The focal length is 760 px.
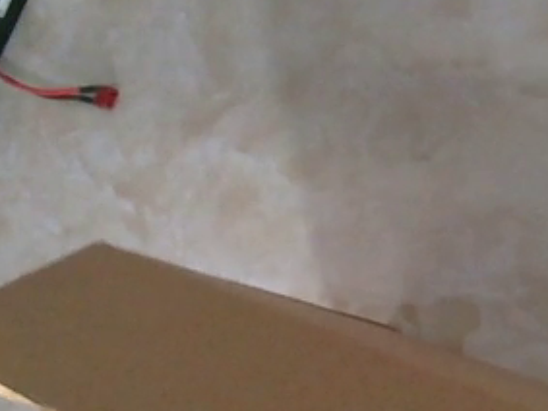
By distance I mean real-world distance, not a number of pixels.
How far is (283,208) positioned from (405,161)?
0.07 m

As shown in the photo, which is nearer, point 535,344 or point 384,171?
point 535,344

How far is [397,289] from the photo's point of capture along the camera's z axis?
0.33 m

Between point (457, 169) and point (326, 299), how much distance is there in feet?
0.28

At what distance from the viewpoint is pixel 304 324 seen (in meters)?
0.16

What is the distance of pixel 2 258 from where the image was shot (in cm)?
53.6

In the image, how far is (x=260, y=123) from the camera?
1.347ft

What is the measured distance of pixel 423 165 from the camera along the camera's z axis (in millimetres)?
337

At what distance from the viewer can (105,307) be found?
18.4 centimetres

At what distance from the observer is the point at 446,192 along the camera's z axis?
1.068 feet

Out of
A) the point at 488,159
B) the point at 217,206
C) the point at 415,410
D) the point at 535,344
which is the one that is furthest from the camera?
the point at 217,206

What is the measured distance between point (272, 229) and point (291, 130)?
5.1 cm

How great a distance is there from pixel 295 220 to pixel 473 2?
5.12 inches

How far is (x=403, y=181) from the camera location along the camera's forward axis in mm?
342

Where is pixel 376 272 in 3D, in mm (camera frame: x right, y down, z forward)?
(46, 30, 338)

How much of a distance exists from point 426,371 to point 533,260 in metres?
0.17

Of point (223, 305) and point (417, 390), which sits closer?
point (417, 390)

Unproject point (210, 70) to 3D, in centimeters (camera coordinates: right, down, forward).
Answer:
(-3.4, -7.4, 44.8)

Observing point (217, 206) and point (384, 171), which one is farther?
point (217, 206)

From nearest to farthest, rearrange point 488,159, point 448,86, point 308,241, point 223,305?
point 223,305 < point 488,159 < point 448,86 < point 308,241

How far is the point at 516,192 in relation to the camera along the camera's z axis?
0.30m

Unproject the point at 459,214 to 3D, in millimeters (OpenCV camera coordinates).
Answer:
(79, 3, 318)
